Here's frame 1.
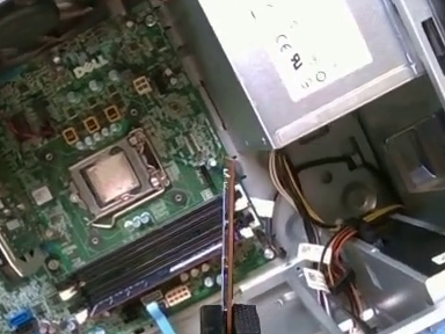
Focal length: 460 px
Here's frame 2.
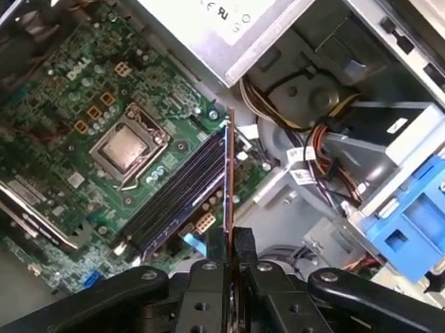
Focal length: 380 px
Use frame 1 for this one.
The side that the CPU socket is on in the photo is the left.
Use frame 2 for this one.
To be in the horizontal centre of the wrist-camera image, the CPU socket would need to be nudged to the right.
